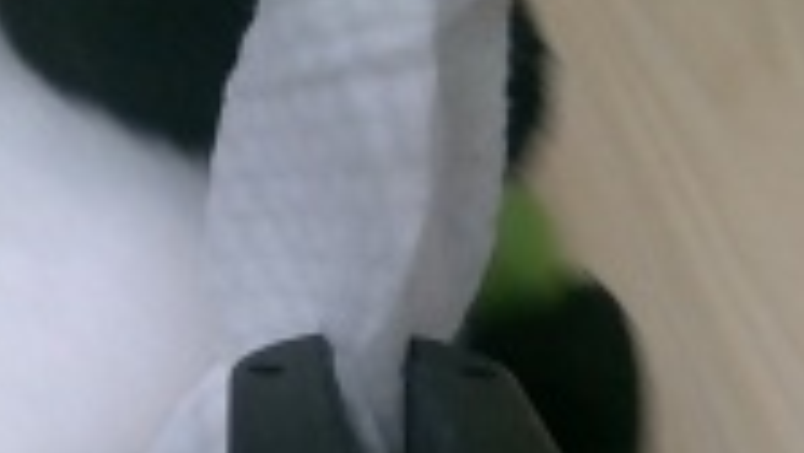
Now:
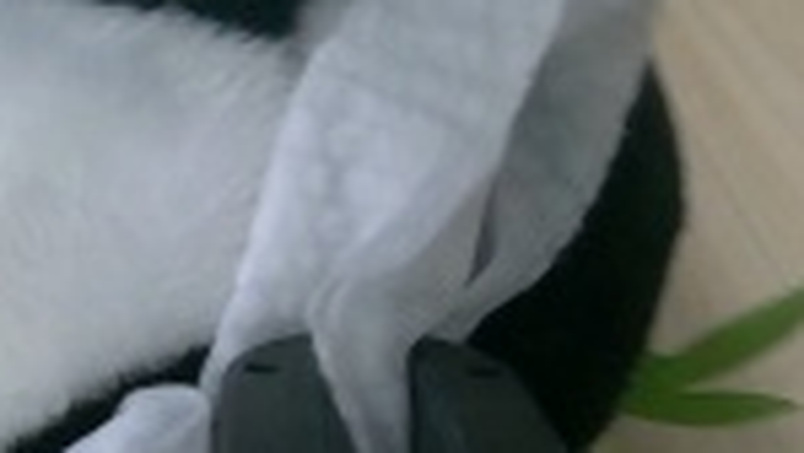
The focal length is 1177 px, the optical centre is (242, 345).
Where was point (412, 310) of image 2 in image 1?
moved
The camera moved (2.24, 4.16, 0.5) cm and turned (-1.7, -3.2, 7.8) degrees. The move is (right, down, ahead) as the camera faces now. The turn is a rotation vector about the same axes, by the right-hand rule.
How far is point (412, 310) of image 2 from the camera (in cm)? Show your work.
Same point in image 1: it moved, so can't triangulate
Depth by eye ≈ 10.7 cm
